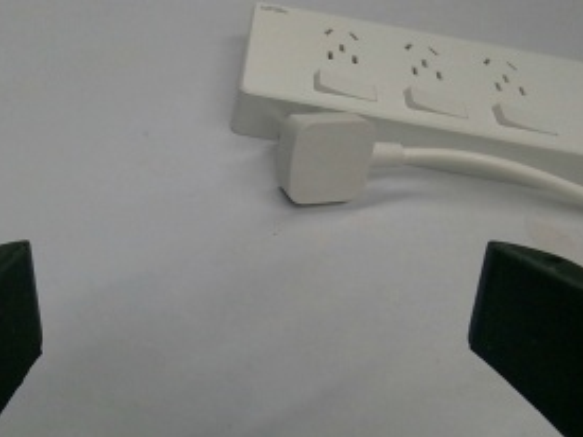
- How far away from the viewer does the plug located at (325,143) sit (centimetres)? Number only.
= 18.3
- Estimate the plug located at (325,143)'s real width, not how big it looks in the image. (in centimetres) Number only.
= 3.8
